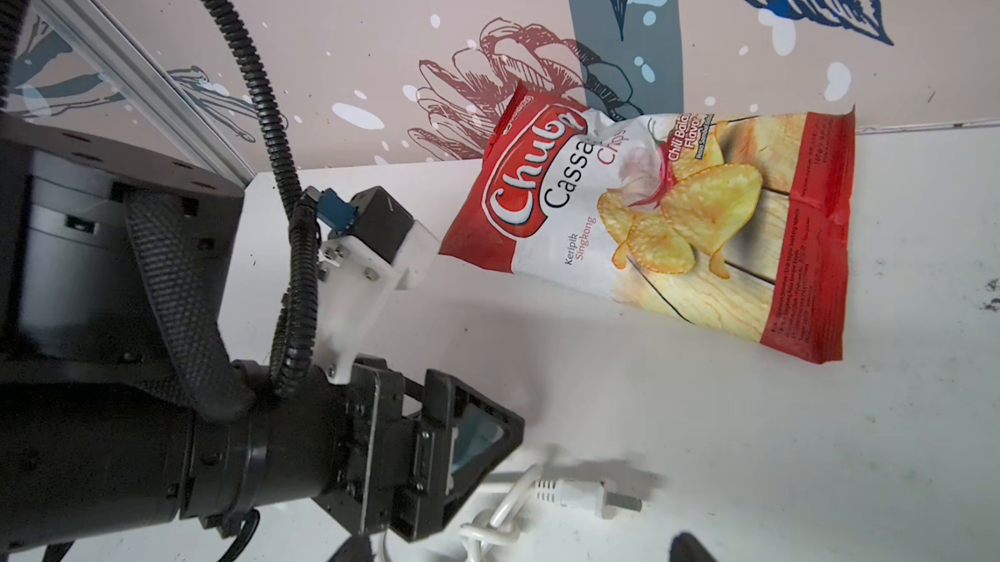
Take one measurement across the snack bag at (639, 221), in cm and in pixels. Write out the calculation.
Real size ~ 26.6 cm
Endpoints: (462, 207), (847, 239)
Apparent size = sqrt((847 - 462)**2 + (239 - 207)**2) = 386 px
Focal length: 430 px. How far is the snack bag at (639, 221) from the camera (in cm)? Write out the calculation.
Distance from the camera = focal length * real size / apparent size = 430 * 26.6 / 386 = 29.6 cm
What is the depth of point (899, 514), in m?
0.206
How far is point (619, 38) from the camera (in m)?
0.367
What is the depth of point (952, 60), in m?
0.308
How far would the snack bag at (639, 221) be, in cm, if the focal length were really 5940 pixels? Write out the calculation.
Distance from the camera = focal length * real size / apparent size = 5940 * 26.6 / 386 = 409.3 cm
